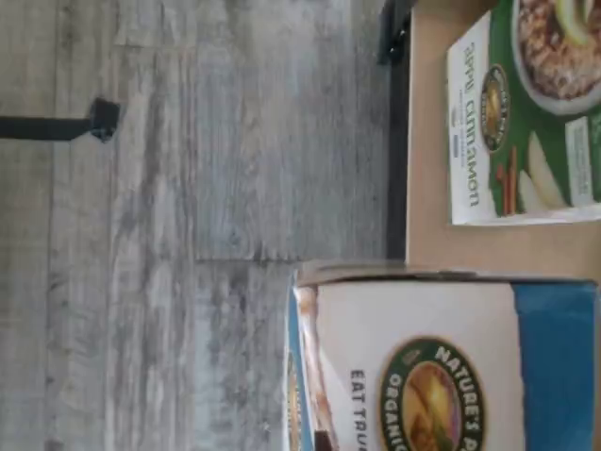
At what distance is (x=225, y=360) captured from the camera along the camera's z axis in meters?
0.469

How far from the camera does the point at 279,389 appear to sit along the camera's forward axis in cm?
47.1

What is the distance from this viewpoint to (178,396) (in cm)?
46.5

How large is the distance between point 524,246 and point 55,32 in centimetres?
41.1

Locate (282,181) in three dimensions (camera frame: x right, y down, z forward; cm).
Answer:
(-1.5, -3.7, 48.2)

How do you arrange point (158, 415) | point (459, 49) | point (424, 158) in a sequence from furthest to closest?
point (158, 415), point (424, 158), point (459, 49)

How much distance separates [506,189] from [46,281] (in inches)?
14.14

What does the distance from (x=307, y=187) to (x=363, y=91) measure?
97 mm

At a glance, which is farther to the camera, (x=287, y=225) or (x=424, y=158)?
(x=287, y=225)

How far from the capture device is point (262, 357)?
0.471 m

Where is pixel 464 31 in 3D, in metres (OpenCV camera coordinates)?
(0.119, -0.140, 0.415)

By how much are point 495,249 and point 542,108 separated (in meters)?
0.153

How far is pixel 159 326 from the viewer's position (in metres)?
0.468

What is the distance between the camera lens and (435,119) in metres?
0.411

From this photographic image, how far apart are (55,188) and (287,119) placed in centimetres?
19.9

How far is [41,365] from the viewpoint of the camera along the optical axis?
46.2cm

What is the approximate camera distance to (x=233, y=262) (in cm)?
47.5

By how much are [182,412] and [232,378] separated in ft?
0.157

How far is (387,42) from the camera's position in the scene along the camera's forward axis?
1.541ft

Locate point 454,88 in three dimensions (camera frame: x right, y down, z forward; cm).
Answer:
(10.5, -9.4, 39.1)

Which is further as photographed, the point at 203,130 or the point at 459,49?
the point at 203,130

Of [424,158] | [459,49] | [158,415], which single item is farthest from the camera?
[158,415]

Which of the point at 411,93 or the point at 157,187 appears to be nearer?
the point at 411,93
